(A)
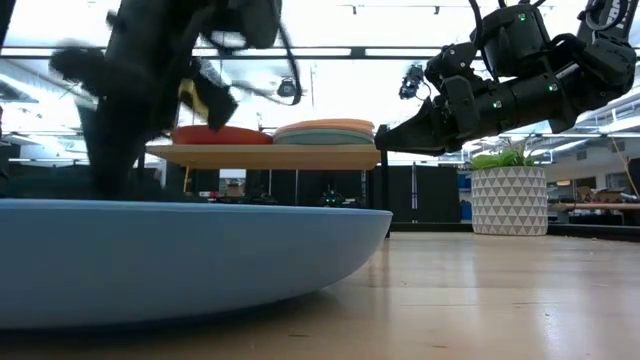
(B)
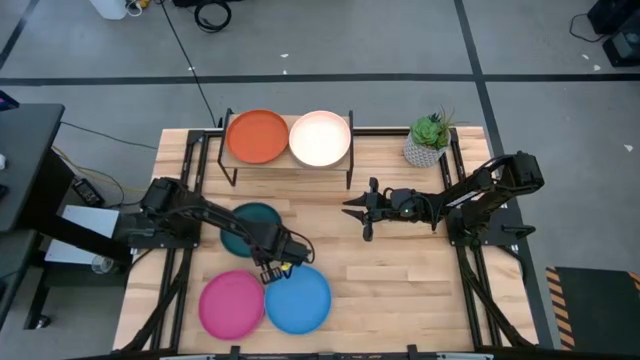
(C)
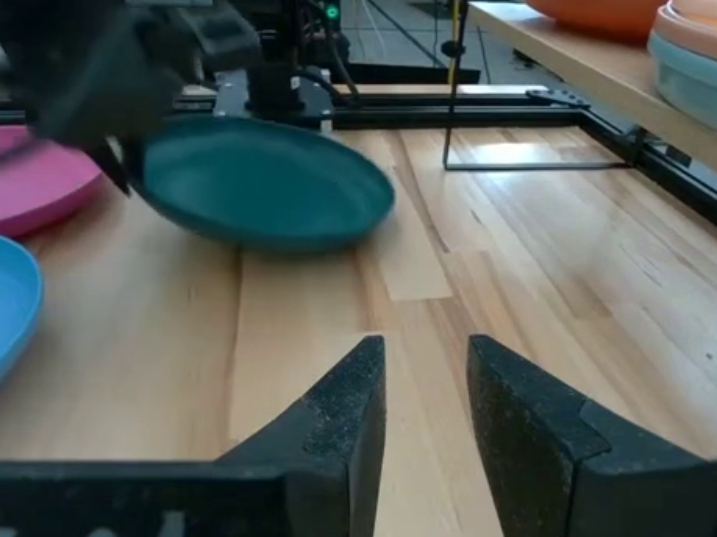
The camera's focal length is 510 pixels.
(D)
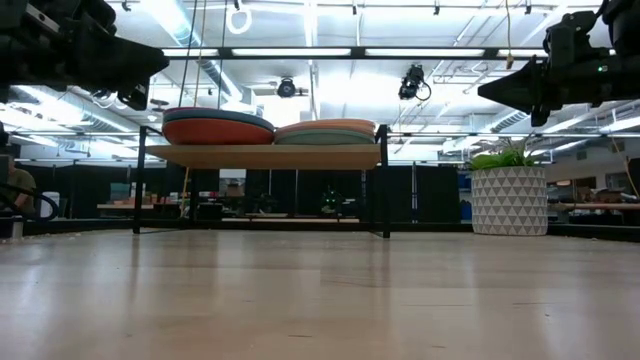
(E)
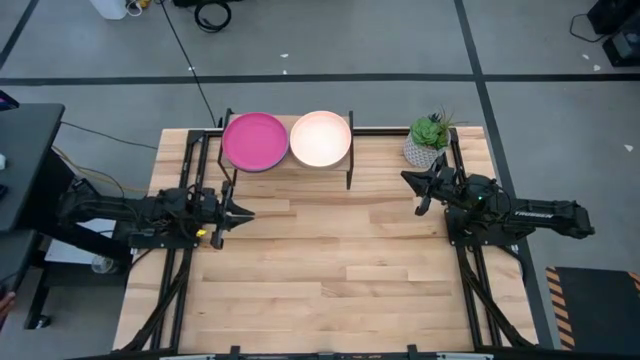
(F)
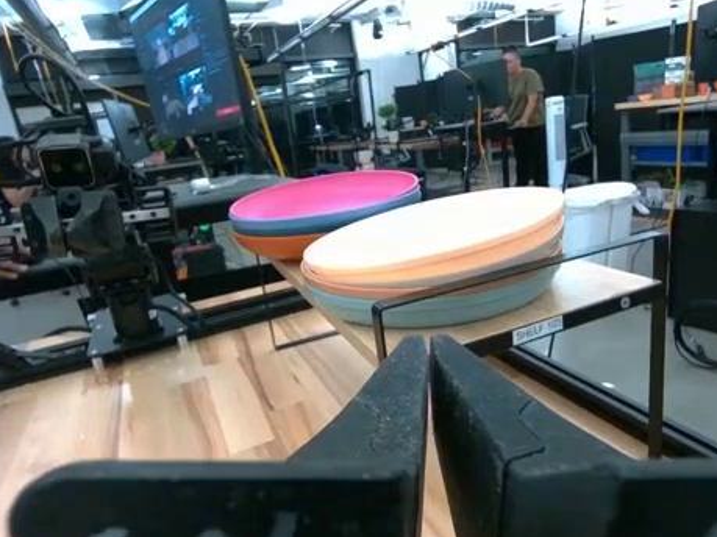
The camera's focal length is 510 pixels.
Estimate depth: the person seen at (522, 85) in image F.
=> 3.683 meters
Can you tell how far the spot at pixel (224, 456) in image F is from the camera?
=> 0.455 meters
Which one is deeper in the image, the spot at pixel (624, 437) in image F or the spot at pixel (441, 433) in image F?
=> The spot at pixel (624, 437) in image F
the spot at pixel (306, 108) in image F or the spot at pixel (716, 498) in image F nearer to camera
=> The spot at pixel (716, 498) in image F
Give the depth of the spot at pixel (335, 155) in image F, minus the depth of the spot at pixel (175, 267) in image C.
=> 4.622 meters
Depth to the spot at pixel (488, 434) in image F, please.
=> 0.065 meters
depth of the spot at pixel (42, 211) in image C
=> 0.360 meters
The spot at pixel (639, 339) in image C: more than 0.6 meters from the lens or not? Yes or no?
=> No
